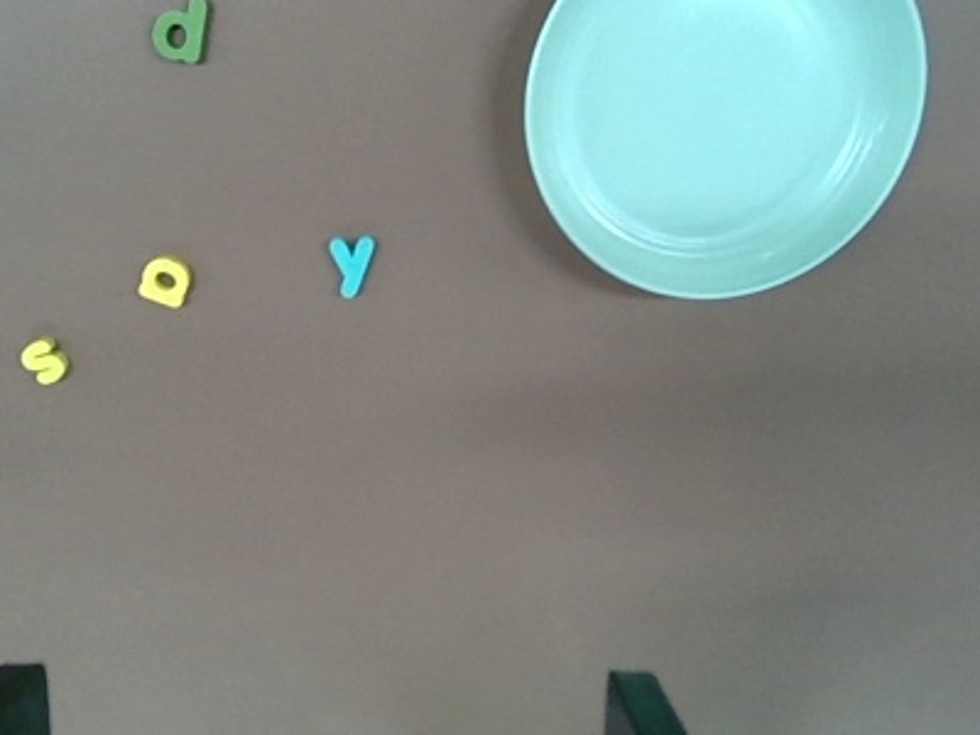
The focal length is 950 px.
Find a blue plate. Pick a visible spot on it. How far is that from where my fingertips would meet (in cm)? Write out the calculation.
Where the fingertips would meet: pixel (335, 692), depth: about 16.4 cm
Blue plate: pixel (726, 79), depth: about 48.4 cm
Ahead = object depth - fingertip depth = 48.4 - 16.4 = 32.0 cm
Right of the fingertips: about 17.9 cm
Down from the fingertips: about -19.7 cm
Straight-line distance = sqrt(ahead^2 + right^2 + down^2) = sqrt(32.0^2 + 17.9^2 + (-19.7)^2) = 41.6 cm
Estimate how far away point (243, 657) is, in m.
0.607
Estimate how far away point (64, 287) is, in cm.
52.3
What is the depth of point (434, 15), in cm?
47.8
